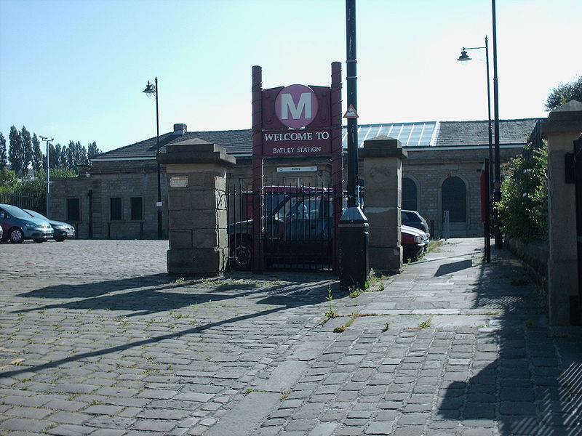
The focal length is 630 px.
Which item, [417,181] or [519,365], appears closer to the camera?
[519,365]

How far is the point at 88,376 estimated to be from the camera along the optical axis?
5.41 m

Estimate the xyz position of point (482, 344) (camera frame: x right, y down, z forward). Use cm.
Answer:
(175, 115, 572)

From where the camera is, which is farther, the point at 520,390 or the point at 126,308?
the point at 126,308

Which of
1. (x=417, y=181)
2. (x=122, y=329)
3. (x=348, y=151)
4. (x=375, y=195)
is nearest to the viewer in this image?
(x=122, y=329)

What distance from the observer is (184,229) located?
1174cm

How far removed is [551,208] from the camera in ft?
20.5

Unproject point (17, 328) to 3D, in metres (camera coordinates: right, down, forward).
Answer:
(-3.17, 1.28, 7.27)

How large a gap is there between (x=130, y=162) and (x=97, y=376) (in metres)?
40.1

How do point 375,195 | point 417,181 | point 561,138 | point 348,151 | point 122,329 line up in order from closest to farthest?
1. point 561,138
2. point 122,329
3. point 348,151
4. point 375,195
5. point 417,181

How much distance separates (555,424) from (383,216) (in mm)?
8253

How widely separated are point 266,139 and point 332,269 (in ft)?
9.69

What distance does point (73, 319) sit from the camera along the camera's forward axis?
7.79 m

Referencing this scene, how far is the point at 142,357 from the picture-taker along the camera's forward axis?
6.01 m

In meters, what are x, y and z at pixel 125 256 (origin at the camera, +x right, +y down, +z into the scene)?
(-4.76, 1.12, 18.00)

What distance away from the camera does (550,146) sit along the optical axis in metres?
6.19

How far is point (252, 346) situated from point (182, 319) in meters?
1.64

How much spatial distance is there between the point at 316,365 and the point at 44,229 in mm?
23637

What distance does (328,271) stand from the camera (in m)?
12.4

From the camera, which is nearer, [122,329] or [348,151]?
[122,329]

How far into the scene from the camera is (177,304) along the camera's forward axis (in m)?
8.87

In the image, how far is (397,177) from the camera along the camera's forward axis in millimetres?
12070

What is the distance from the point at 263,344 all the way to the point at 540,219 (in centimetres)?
429
